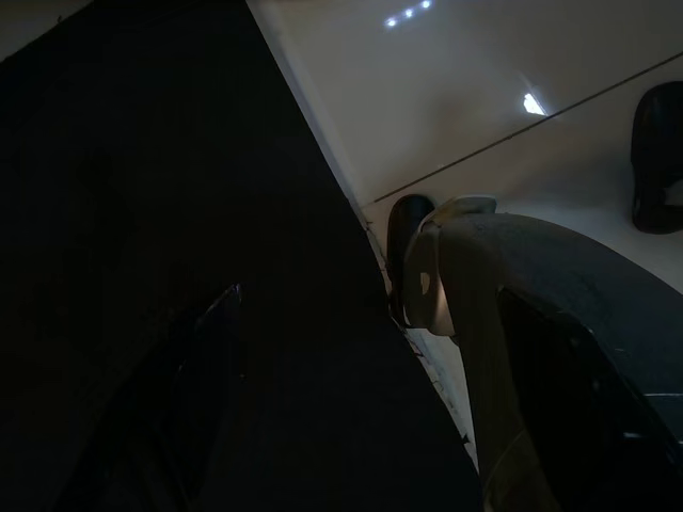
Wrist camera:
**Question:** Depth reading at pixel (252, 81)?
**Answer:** 548mm

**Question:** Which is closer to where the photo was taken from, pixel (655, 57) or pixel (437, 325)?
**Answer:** pixel (437, 325)

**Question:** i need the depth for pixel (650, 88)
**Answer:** 536mm

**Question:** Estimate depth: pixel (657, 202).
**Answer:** 516mm

